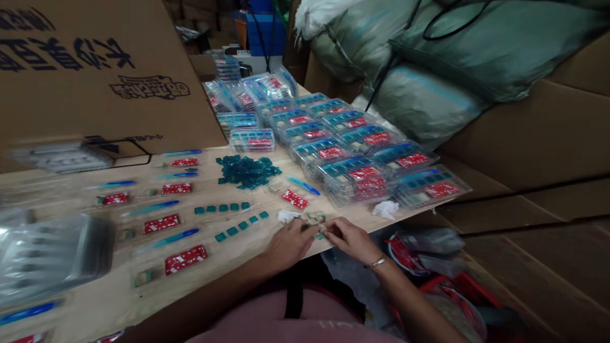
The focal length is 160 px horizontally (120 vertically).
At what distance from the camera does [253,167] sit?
0.482m

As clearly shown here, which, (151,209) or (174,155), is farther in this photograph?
(174,155)

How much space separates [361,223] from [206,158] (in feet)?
1.743

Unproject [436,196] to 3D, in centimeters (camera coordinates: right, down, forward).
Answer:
(30.7, 8.0, 42.9)

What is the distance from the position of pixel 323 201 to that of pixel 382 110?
2.319 feet

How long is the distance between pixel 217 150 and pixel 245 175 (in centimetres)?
19.5

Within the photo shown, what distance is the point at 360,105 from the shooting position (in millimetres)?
913

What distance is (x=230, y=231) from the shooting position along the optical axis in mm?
345

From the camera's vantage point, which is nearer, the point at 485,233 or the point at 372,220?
the point at 372,220

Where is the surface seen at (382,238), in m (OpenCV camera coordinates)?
(0.498, 0.587, 1.137)

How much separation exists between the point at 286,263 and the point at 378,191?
307mm

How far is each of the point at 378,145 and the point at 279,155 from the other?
0.306m

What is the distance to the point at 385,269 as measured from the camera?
30.7 centimetres

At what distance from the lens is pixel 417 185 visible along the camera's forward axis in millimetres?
434

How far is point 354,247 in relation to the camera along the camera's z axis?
0.326m

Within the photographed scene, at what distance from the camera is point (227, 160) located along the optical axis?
50.4 centimetres

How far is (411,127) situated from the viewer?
0.737 meters

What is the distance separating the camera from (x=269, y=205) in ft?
1.383

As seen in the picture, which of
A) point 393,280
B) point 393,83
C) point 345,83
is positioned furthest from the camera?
point 345,83

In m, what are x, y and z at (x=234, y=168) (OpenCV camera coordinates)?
(-0.213, -0.011, 0.464)

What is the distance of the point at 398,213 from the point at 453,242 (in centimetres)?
76.1

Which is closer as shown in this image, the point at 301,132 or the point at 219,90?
the point at 301,132

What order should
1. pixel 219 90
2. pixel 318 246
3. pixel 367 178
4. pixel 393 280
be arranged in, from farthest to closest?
pixel 219 90, pixel 367 178, pixel 318 246, pixel 393 280
